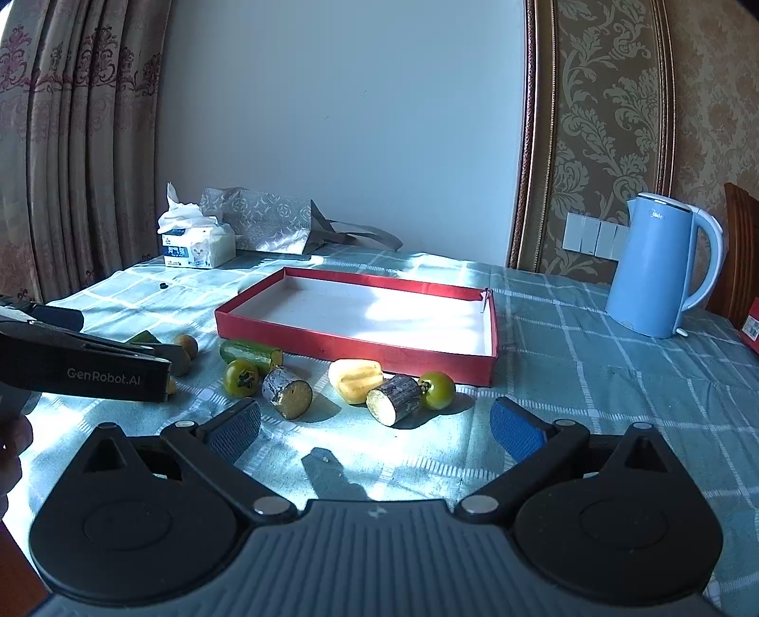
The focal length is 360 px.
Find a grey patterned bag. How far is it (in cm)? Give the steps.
Position in the image: (270, 223)
Edges: (295, 254), (305, 198)
Apparent span = √((305 - 295)² + (254 - 198)²) = 57 px
Actual span ≈ 11.3 cm
Distance = focal length · actual span / apparent span = 360 · 11.3 / 57 = 71.4 cm
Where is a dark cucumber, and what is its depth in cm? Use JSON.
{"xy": [264, 356], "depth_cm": 31.5}
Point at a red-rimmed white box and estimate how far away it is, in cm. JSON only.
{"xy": [412, 326], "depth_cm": 44.0}
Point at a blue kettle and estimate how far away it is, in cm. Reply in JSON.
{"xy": [649, 298], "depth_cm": 45.4}
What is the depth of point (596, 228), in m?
0.701
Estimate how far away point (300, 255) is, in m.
0.707
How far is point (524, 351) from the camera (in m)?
0.406
